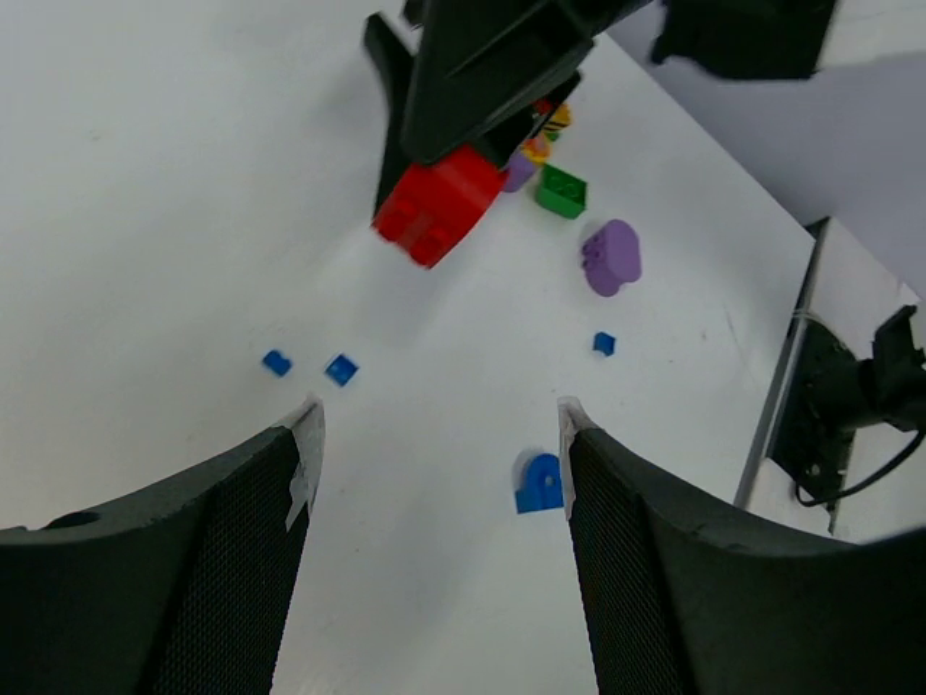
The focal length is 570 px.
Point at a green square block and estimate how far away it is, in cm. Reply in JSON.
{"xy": [560, 191], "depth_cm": 50.6}
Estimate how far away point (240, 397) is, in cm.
35.0
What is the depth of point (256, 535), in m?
0.104
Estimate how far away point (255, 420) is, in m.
0.349
